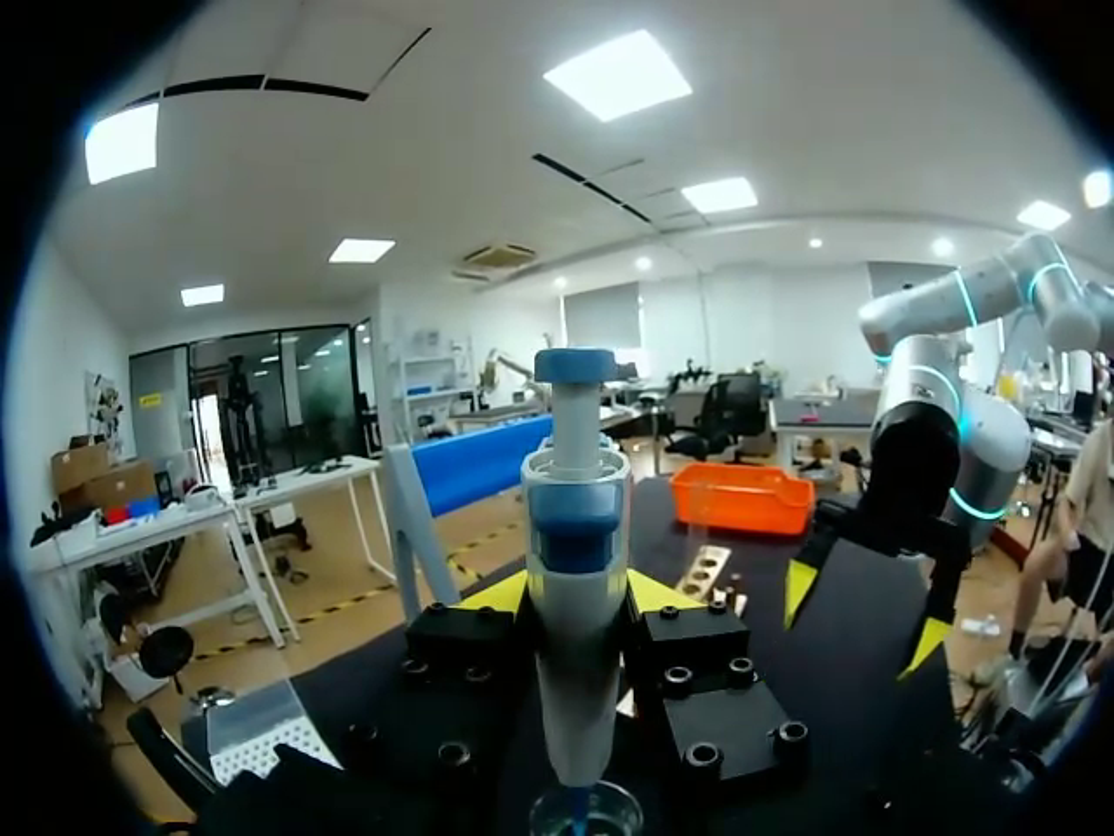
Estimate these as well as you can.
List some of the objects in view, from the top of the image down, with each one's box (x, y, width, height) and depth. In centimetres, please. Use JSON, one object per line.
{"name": "black office chair", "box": [665, 373, 103, 89], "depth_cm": 328.0}
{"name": "blue panel", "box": [413, 415, 139, 101], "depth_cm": 35.0}
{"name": "orange plastic basket", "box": [670, 463, 145, 72], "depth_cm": 64.8}
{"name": "wooden block with holes", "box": [675, 545, 56, 56], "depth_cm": 37.8}

